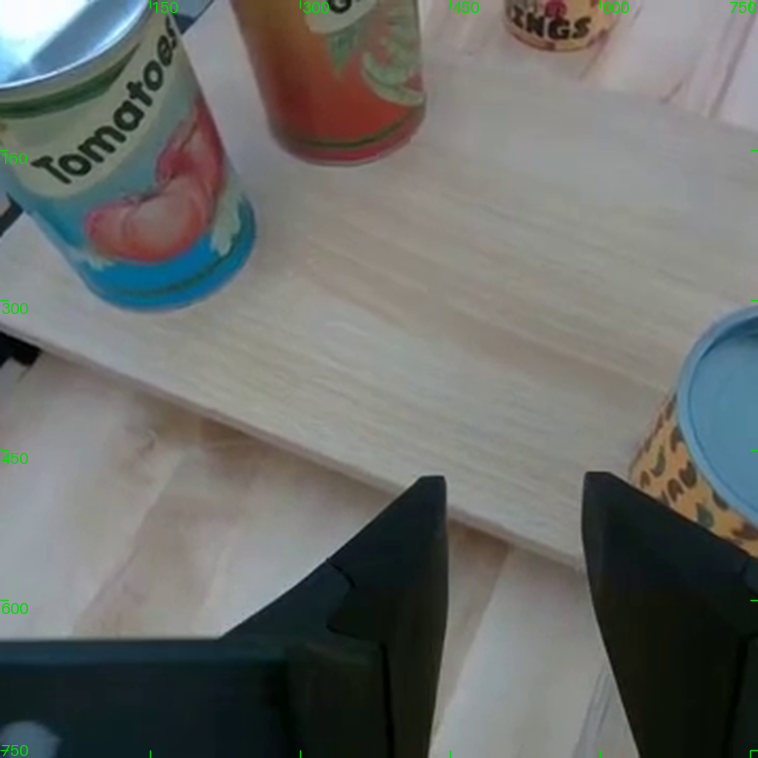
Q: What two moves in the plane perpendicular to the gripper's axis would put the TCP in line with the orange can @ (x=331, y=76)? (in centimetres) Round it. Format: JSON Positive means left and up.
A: {"left_cm": 6, "up_cm": 8}
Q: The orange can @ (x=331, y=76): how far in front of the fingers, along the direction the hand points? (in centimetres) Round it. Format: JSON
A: {"result_cm": 18}
